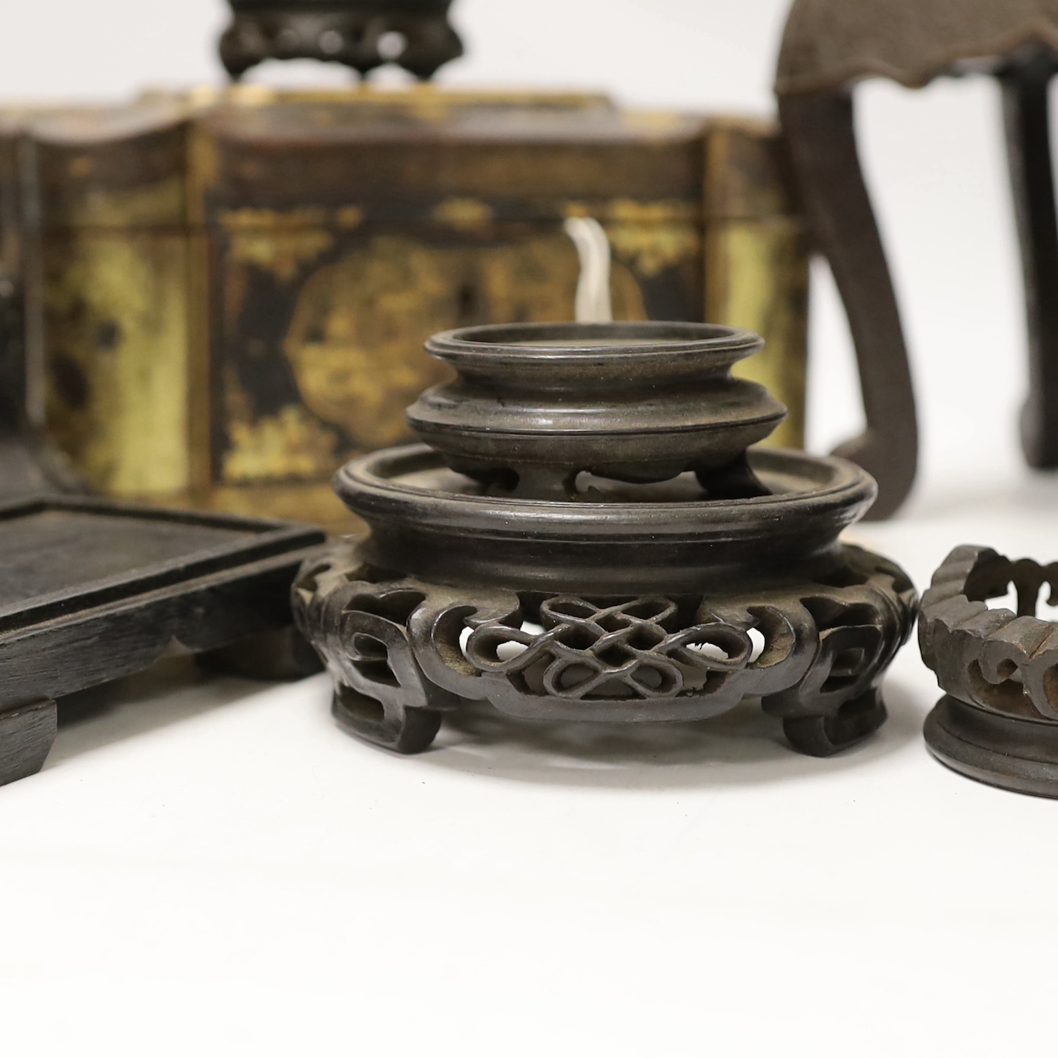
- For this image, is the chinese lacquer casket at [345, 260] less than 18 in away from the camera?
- no
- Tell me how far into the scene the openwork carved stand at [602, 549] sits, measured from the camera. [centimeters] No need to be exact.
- The openwork carved stand at [602, 549] sits about 62 cm away.
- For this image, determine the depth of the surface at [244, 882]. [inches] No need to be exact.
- Around 23 in.
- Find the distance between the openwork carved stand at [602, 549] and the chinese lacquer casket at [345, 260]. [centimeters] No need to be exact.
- roughly 25 cm
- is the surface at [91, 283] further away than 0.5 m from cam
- yes
